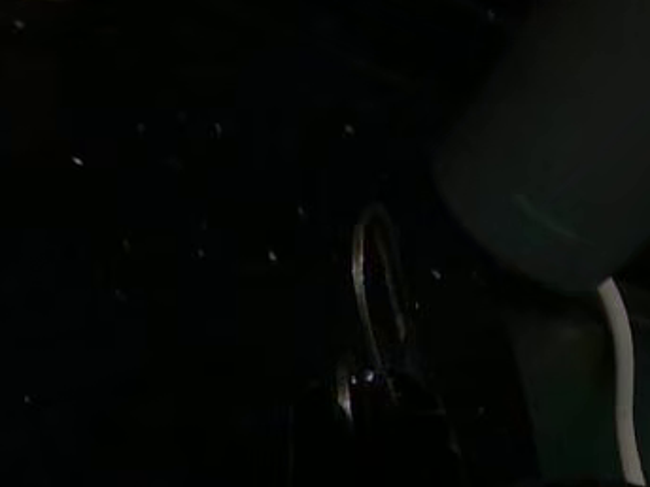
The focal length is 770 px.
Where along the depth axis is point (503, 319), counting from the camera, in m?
0.339
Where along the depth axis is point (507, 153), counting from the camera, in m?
0.346
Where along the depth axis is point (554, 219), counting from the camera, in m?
0.342
